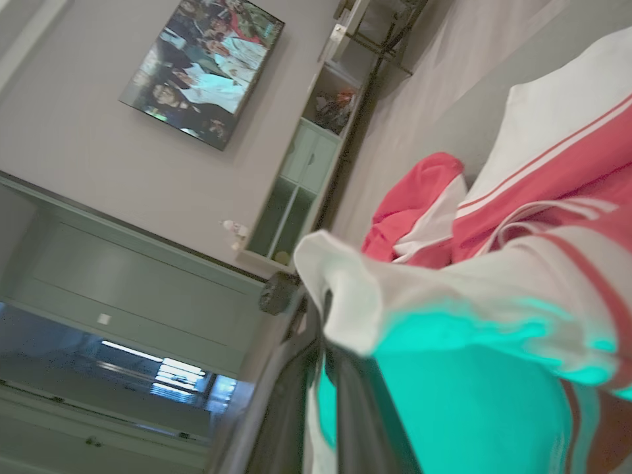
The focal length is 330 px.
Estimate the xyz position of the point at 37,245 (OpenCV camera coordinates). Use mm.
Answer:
(-2146, 64, 2466)

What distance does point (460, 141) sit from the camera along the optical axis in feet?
1.166

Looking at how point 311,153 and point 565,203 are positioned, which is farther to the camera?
point 311,153

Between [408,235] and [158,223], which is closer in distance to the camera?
[408,235]

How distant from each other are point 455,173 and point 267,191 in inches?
81.75

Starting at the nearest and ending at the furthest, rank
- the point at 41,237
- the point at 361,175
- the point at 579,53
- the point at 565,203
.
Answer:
the point at 565,203
the point at 579,53
the point at 361,175
the point at 41,237

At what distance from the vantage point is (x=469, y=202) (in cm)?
25.8

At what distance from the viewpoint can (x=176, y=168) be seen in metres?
2.261

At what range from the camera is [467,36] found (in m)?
1.396

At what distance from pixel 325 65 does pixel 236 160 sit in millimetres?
920

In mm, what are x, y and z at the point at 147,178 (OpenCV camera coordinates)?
(-1148, -400, 2219)

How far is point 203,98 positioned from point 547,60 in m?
2.367

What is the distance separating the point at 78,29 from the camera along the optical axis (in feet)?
7.067

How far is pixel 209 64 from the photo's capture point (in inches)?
90.39

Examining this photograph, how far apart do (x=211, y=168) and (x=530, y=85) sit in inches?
88.94

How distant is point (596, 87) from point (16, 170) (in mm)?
2761

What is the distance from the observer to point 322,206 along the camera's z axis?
2.442 meters

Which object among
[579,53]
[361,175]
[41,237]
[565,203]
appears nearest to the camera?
[565,203]

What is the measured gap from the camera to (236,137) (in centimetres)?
237.0

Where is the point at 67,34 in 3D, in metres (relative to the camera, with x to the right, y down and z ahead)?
(-1.681, -1.371, 2.132)

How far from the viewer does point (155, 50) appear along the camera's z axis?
2.225 meters

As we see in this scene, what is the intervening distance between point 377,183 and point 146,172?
5.164ft
